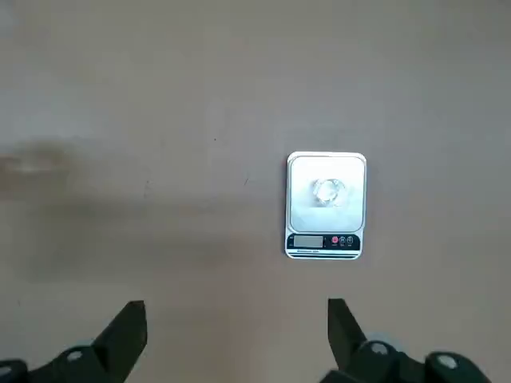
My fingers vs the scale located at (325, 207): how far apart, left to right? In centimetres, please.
right 13.3
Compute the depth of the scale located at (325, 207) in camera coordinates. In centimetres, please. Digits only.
56.6
